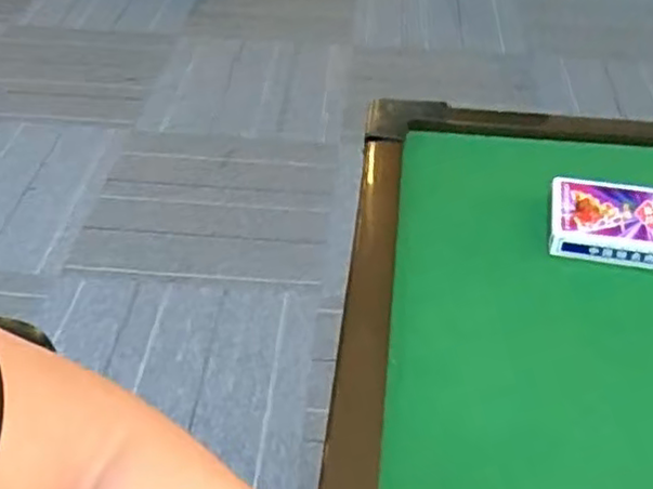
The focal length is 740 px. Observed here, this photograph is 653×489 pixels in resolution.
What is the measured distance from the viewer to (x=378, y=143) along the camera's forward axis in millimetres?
534

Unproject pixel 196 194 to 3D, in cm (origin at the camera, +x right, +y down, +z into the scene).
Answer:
(-27.6, -10.7, 157.1)

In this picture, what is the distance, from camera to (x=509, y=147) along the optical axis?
0.534 m

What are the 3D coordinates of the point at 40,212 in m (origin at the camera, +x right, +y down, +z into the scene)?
(-0.558, -0.062, 1.447)

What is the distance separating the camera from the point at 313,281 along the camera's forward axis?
4.477 feet

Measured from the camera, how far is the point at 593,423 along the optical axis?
1.214ft

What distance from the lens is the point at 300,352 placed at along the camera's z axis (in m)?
1.234

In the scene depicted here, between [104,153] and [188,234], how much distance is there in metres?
0.335

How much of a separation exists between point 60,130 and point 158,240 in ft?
1.506

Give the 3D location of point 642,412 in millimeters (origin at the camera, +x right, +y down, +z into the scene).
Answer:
(159, 85, 371)

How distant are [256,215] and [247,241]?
0.088 metres

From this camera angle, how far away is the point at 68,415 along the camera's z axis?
0.797 feet

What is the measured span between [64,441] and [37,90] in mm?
1580

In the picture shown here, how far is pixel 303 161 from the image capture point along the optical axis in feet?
5.368

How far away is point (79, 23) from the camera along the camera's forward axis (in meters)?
2.015

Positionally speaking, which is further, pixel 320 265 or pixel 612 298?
pixel 320 265

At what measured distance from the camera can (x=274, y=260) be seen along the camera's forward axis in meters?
1.408

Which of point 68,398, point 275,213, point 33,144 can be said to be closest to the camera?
point 68,398

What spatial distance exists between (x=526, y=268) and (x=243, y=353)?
0.862 metres

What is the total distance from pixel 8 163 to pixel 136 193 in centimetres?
30.7

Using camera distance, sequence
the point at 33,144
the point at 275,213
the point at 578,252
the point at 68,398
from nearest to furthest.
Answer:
the point at 68,398, the point at 578,252, the point at 275,213, the point at 33,144

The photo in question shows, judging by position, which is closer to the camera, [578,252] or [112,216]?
[578,252]
